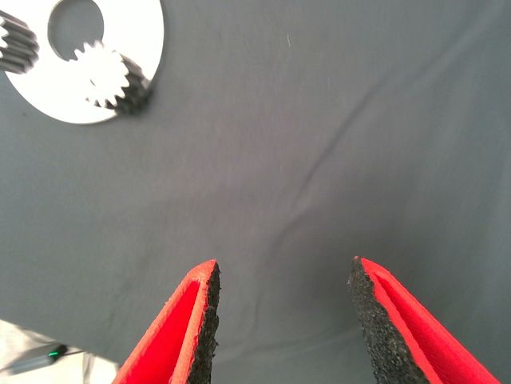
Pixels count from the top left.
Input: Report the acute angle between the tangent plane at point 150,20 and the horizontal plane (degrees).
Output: 3 degrees
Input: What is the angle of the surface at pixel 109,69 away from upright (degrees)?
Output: 83 degrees
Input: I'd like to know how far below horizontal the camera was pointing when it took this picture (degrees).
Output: 82 degrees
